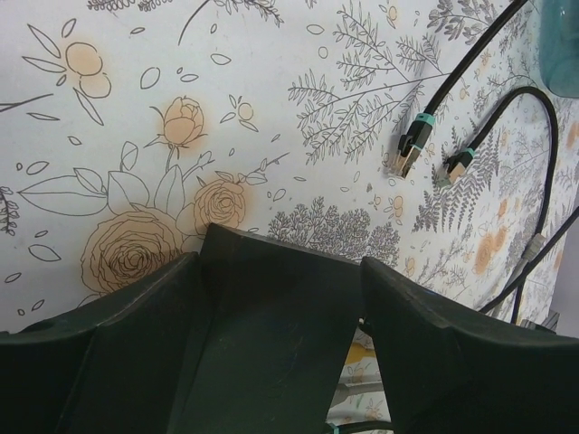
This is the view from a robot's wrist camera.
How long is the teal-banded plug located at (411, 145) please? No need to be exact. Say it as you would aloud.
=> Four centimetres.
Give the depth of the teal-banded plug located at (411, 145) relative to the camera. No need to be exact. Say it as you would aloud.
=> Twenty-two centimetres.
